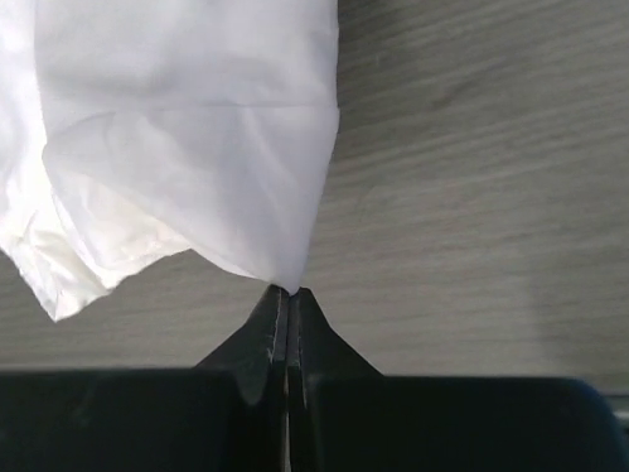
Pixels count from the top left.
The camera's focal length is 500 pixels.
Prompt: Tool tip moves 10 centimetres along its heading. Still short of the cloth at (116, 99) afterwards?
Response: No

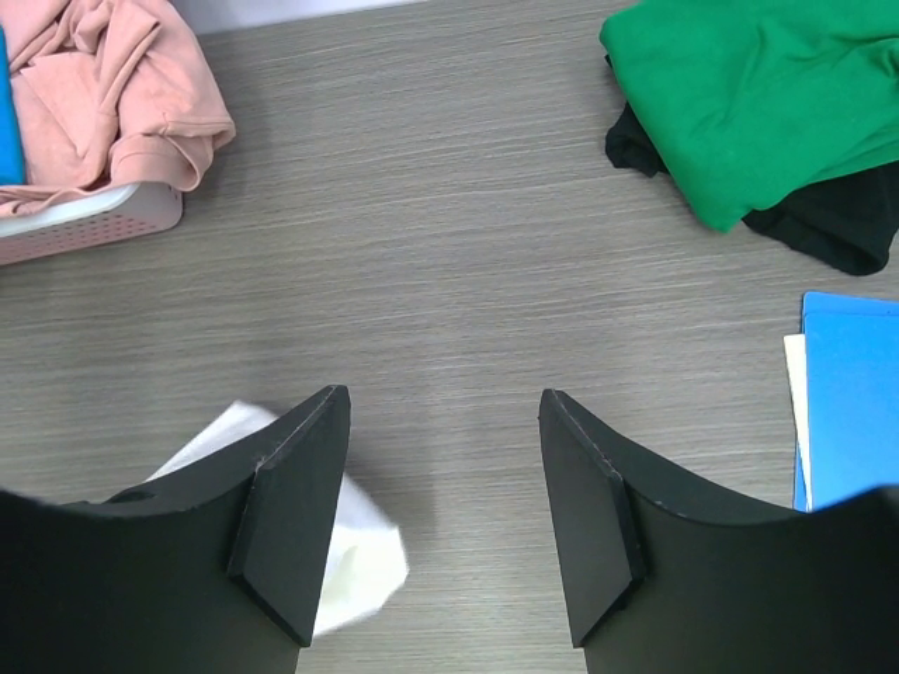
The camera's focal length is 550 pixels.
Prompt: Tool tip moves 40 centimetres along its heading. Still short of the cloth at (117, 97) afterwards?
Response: No

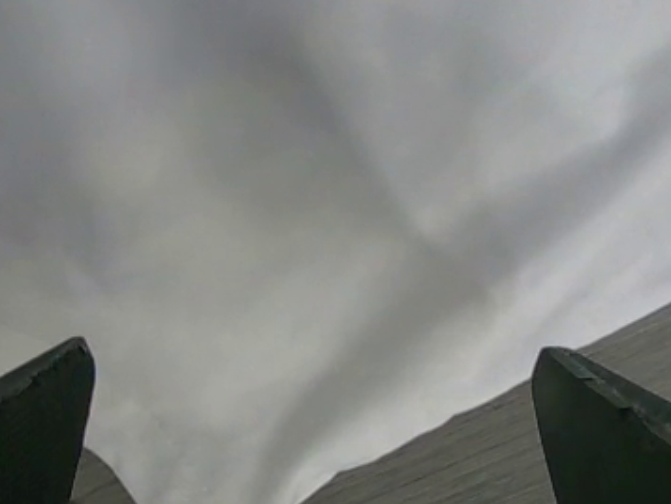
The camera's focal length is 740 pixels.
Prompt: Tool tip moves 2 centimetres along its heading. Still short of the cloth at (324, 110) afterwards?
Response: Yes

